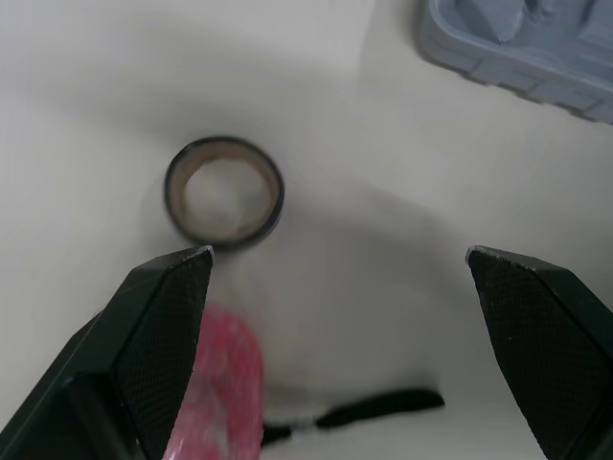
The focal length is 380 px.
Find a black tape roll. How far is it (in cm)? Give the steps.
Location: (205, 150)
Endpoints: (165, 193), (283, 193)
Apparent span = 283 - 165 = 118 px
Real span: about 4.3 cm
Depth = focal length * real span / apparent span = 380 * 4.3 / 118 = 13.8 cm
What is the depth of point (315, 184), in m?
0.14
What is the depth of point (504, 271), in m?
0.09
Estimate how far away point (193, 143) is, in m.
0.14
